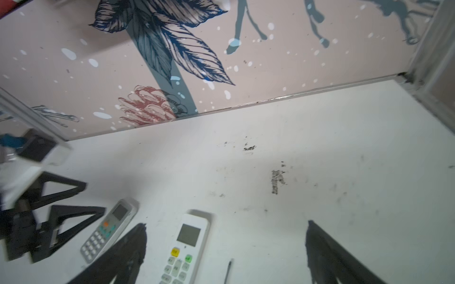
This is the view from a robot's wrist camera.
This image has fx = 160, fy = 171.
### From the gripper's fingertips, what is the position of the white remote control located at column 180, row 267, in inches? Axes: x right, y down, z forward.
(-2.6, 5.0, 5.6)

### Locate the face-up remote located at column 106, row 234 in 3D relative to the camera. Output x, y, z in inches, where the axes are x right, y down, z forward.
(-9.2, 6.8, 12.2)

